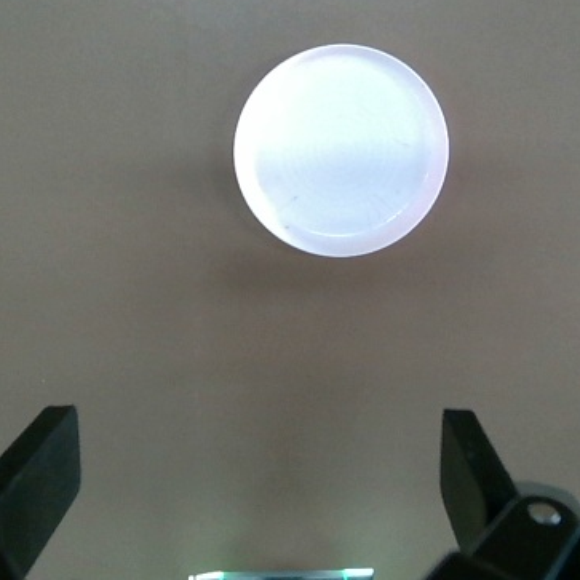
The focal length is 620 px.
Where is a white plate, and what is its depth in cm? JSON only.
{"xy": [341, 147], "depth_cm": 54.6}
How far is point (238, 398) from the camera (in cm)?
60.4
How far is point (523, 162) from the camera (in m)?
0.555
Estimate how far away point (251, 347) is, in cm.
59.1
